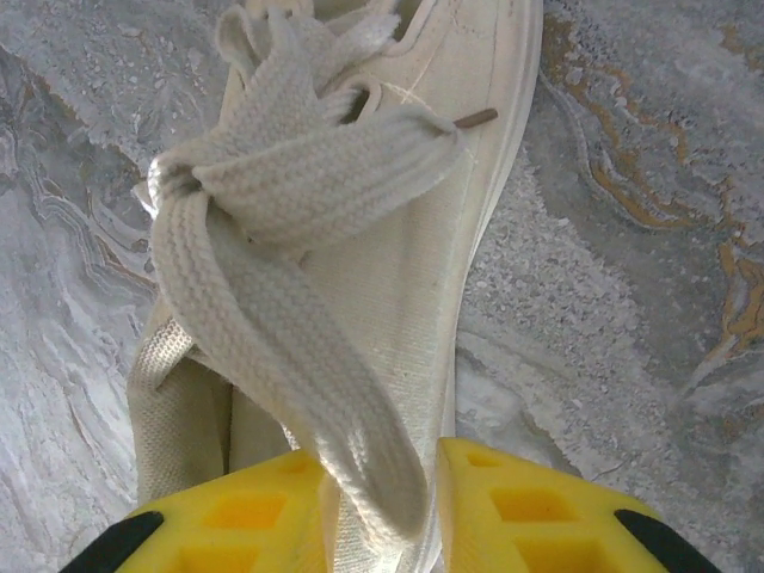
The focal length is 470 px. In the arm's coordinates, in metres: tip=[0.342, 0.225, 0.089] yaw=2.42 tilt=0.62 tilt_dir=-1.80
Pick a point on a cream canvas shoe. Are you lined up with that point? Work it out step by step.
Cream canvas shoe: at (316, 232)
Going straight down, the gripper lands at: (388, 463)
Offset right in the picture ≈ -0.007 m
Offset up in the picture ≈ 0.044 m
Picture right, in the arm's axes = (cos(yaw), sin(yaw)) = (cos(2.42), sin(2.42)) = (-0.751, 0.661)
Picture up, in the arm's axes = (-sin(yaw), cos(yaw)) = (-0.661, -0.751)
Move = offset right * picture right + offset up * picture up = -0.007 * (-0.751, 0.661) + 0.044 * (-0.661, -0.751) = (-0.024, -0.038) m
New position = tip + move = (0.342, 0.225) + (-0.024, -0.038) = (0.318, 0.187) m
Length of the move = sqrt((-0.024)^2 + (-0.038)^2) = 0.045 m
Lined up (within 0.02 m)? 0.045 >= 0.02, so no
